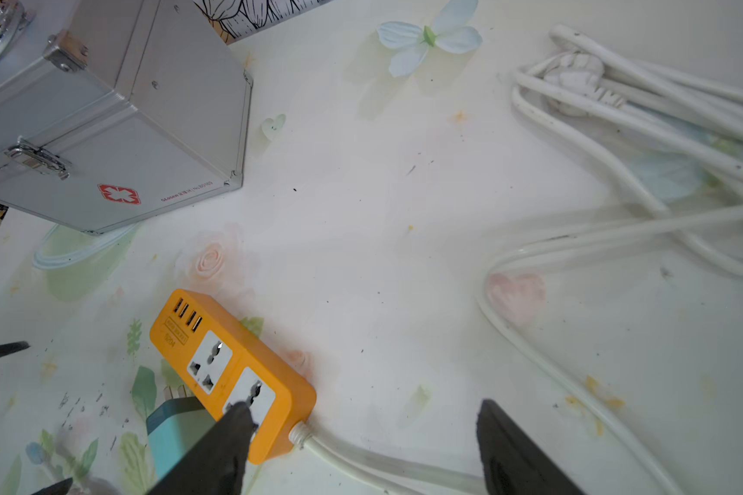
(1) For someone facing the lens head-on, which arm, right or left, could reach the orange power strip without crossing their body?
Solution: right
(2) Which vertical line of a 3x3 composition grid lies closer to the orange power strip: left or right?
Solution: left
